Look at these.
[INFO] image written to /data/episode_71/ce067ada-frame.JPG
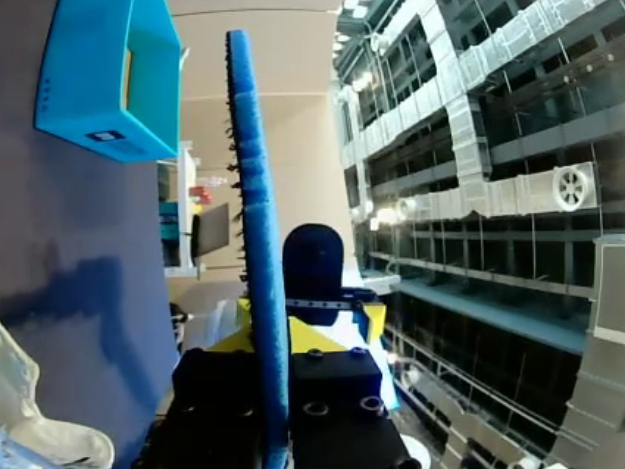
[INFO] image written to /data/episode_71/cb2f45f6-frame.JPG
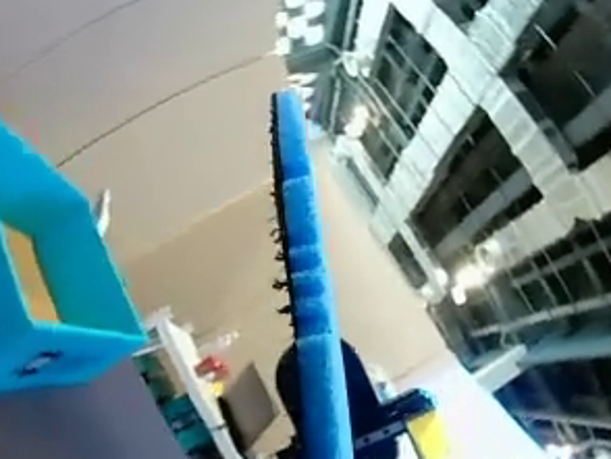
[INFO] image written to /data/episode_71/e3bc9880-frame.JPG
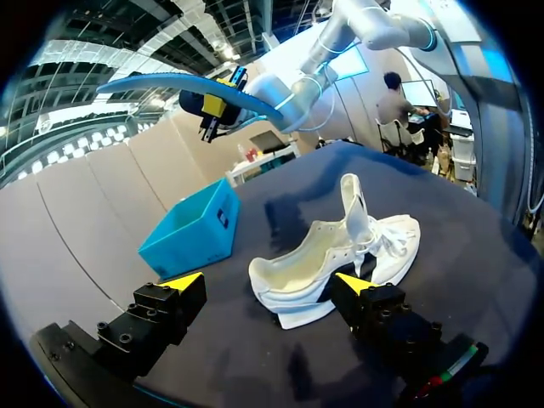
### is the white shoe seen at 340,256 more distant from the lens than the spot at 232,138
No.

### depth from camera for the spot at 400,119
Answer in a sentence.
Its depth is about 1.37 m.

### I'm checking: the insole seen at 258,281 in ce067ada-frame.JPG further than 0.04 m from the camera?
Yes.

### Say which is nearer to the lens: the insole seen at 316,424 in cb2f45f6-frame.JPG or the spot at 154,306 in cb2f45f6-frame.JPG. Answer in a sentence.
The insole seen at 316,424 in cb2f45f6-frame.JPG is nearer.

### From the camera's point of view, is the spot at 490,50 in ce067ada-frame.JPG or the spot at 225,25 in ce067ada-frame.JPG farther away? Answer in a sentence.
The spot at 490,50 in ce067ada-frame.JPG is further away.

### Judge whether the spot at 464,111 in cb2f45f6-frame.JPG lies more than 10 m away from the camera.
No.

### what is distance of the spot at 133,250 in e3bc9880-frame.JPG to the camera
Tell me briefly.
About 1.51 m.

